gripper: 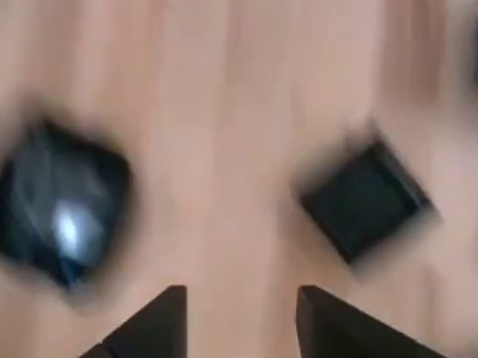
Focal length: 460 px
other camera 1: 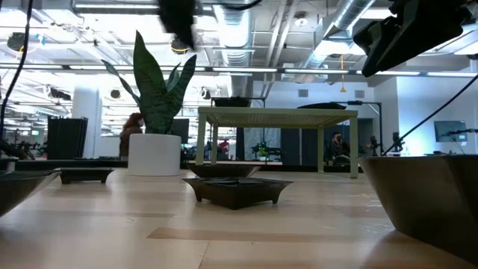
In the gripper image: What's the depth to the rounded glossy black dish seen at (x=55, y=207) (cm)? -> 25.0
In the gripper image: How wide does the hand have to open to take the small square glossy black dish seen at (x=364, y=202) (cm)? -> 6.2
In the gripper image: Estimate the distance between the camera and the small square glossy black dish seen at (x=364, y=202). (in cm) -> 26.5
